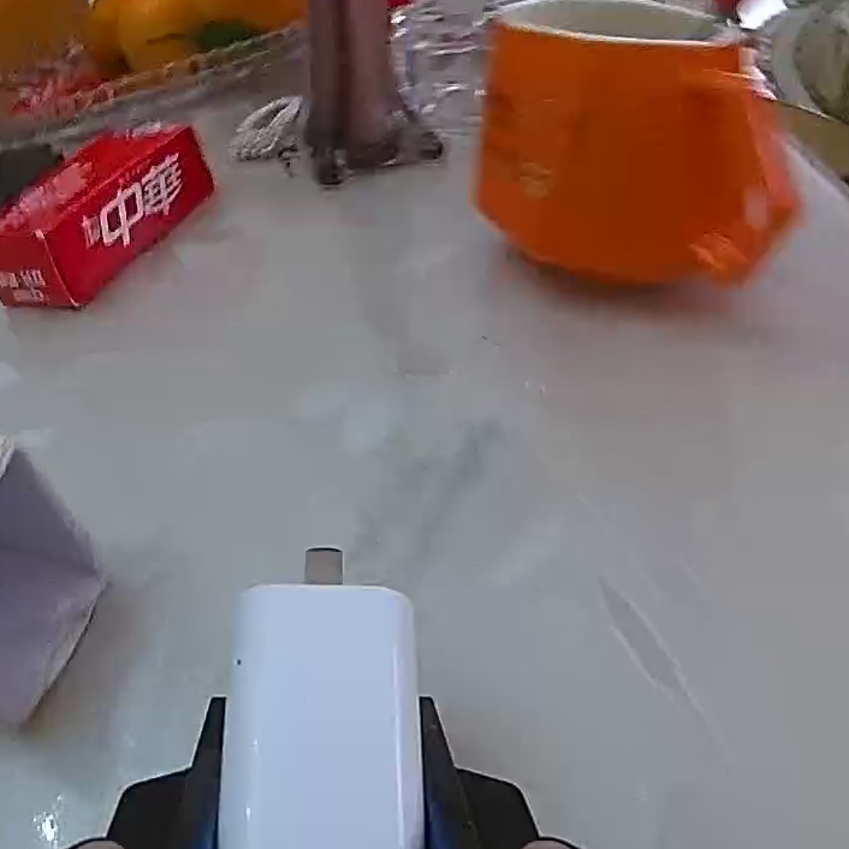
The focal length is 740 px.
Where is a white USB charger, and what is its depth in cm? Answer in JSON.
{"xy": [319, 749], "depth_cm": 9.3}
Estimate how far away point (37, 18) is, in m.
0.467
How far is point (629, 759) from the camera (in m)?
0.124
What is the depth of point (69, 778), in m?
0.141
